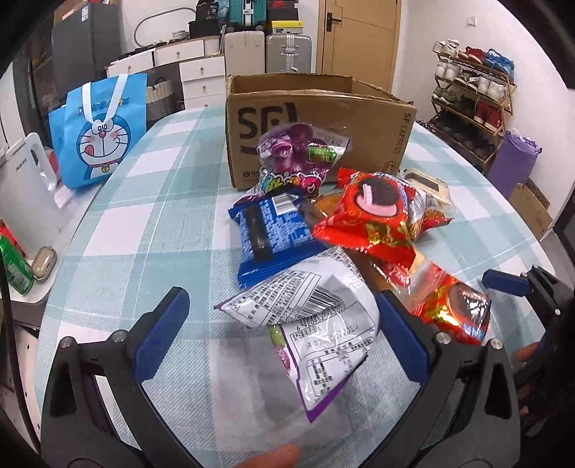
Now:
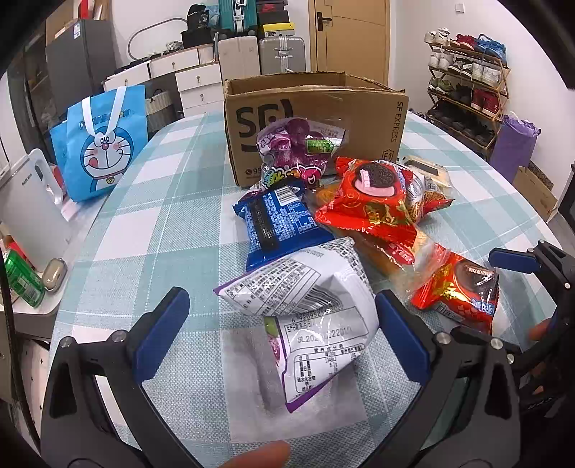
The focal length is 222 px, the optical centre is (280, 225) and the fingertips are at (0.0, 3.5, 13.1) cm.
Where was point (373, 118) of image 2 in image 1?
[379, 128]
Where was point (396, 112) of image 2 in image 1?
[402, 124]
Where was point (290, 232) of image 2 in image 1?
[285, 244]
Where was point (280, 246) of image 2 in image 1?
[274, 258]
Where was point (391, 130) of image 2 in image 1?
[396, 142]
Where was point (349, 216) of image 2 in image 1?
[349, 234]
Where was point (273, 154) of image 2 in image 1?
[273, 159]
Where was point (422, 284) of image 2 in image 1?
[415, 307]
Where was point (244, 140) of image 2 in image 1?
[244, 141]
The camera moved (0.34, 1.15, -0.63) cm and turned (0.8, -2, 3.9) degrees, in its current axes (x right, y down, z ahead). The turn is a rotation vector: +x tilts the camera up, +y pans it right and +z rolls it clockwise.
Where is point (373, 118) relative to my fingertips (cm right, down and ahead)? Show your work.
In image 1: (379, 128)
Lens distortion: too large to triangulate
Estimated depth ≈ 24.4 cm
Right of the camera ≈ 12.0 cm
Down from the camera ≈ -13.8 cm
Offset = (right, down, depth) - fingertips = (12.0, -13.8, 24.4) - (0.0, 3.5, 13.1) = (12.0, -17.3, 11.3) cm
Between the fingers? no
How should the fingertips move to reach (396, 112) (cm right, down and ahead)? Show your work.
In image 1: (402, 124)
Lens distortion: too large to triangulate
Estimated depth ≈ 24.2 cm
Right of the camera ≈ 15.6 cm
Down from the camera ≈ -15.2 cm
Offset = (right, down, depth) - fingertips = (15.6, -15.2, 24.2) - (0.0, 3.5, 13.1) = (15.6, -18.7, 11.1) cm
Between the fingers? no
